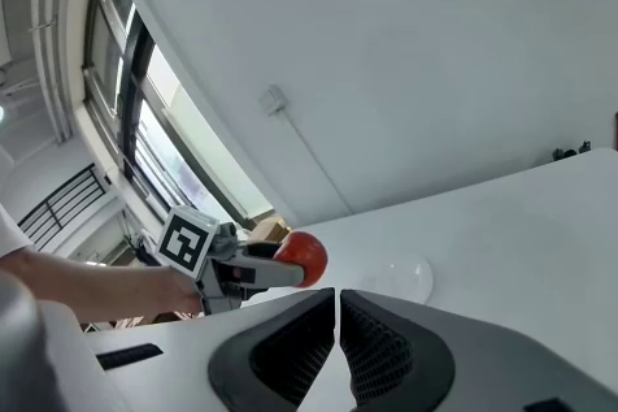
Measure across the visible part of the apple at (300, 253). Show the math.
True size ~ 6.8 cm
Opposite edges: (286, 237), (320, 277)
Size in pixels = sqrt((320 - 286)**2 + (277 - 237)**2) = 52 px
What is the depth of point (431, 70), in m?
0.44
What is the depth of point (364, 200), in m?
0.74
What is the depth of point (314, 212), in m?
0.86
